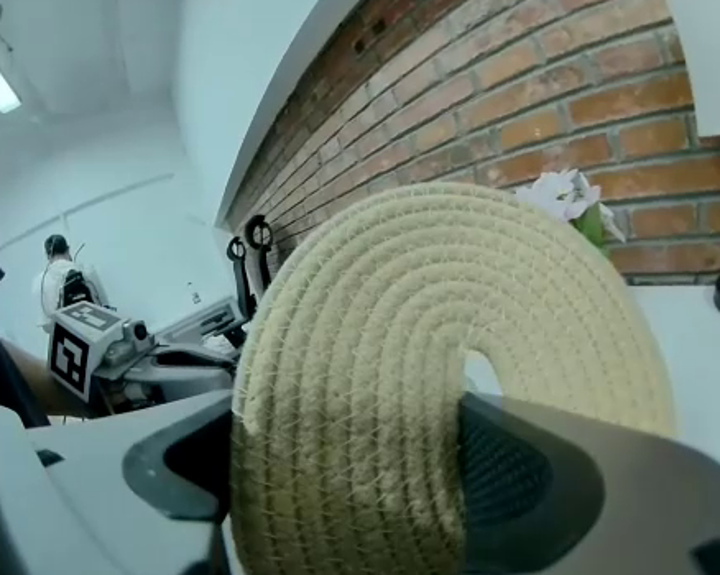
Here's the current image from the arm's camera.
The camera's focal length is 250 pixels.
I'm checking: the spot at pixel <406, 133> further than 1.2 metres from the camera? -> No
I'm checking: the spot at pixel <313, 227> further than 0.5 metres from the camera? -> Yes
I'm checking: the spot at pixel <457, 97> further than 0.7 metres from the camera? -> No
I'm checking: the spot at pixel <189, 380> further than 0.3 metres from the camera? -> No
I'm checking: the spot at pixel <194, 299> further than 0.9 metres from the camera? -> Yes
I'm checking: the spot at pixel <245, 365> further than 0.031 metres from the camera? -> Yes
